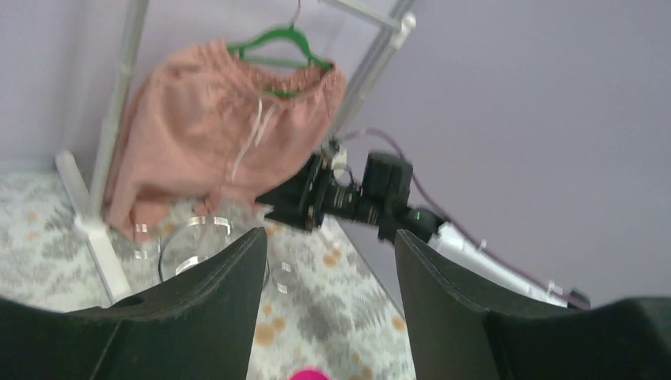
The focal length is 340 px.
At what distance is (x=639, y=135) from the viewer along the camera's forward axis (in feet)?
1.915

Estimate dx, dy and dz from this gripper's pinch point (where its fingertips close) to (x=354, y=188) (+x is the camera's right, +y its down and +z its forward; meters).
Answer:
(0.029, -0.026, 0.391)

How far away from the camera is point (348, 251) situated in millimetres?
962

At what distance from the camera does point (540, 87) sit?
68.8cm

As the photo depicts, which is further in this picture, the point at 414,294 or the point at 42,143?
the point at 42,143

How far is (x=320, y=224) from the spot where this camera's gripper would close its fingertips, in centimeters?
41.3

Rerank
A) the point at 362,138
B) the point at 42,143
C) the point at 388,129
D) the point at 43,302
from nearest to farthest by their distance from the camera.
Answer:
the point at 43,302
the point at 42,143
the point at 388,129
the point at 362,138

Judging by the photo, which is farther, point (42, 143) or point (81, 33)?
point (42, 143)

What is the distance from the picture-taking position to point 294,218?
0.571 metres

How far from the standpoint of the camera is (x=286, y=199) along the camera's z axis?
55.1cm

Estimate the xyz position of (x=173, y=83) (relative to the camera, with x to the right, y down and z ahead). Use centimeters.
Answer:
(-23.1, -15.5, 47.7)

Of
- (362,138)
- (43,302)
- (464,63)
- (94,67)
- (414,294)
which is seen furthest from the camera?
(362,138)

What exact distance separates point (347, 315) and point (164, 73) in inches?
24.75

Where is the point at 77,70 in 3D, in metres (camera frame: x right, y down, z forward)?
(-0.453, -0.214, 0.586)

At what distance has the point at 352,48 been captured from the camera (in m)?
0.897

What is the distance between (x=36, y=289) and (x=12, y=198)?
194mm

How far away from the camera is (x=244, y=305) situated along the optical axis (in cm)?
11.2

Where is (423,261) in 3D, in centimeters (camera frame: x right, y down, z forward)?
(2.7, 2.1, 10.6)

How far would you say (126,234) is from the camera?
658 mm

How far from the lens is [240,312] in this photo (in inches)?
4.26

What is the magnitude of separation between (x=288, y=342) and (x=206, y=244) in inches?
10.82

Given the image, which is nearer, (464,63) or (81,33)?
(81,33)

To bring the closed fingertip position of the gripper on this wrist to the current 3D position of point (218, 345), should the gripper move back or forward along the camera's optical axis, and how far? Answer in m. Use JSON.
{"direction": "back", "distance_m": 0.060}

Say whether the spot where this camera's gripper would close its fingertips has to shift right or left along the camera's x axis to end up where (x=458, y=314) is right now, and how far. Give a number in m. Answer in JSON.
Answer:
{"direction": "right", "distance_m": 0.029}

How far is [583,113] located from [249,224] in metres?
0.750

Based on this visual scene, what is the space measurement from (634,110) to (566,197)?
0.187 metres

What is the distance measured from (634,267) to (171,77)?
83.9 cm
